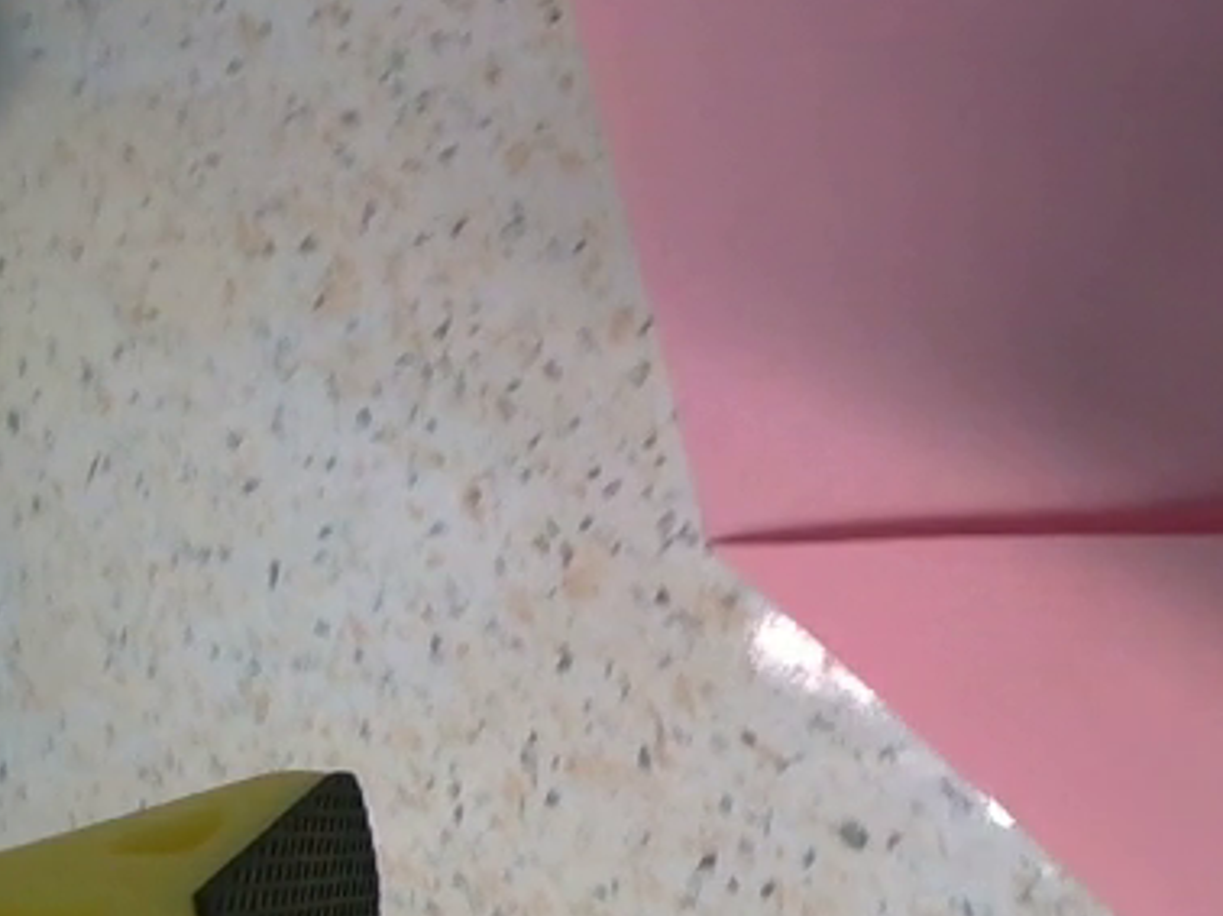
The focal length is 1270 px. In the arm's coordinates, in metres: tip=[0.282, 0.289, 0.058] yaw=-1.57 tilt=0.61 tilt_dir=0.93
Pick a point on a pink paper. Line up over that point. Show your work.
Pink paper: at (1124, 684)
Going straight down, the gripper lands at: (1046, 638)
Offset right in the image ≈ 0.008 m
Offset up in the image ≈ -0.003 m
Image right, in the arm's axes = (cos(yaw), sin(yaw)) = (cos(-1.57), sin(-1.57)) = (0.001, -1.000)
Image up, in the arm's axes = (-sin(yaw), cos(yaw)) = (1.000, 0.001)
Move = offset right · image right + offset up · image up = 0.008 · (0.001, -1.000) + (-0.003) · (1.000, 0.001) = (-0.003, -0.008) m
Goal = tip + move = (0.282, 0.289) + (-0.003, -0.008) = (0.279, 0.281) m
Distance to move = √((-0.003)² + (-0.008)²) = 0.009 m
Lined up already (within 0.02 m)? 0.009 < 0.02, so yes
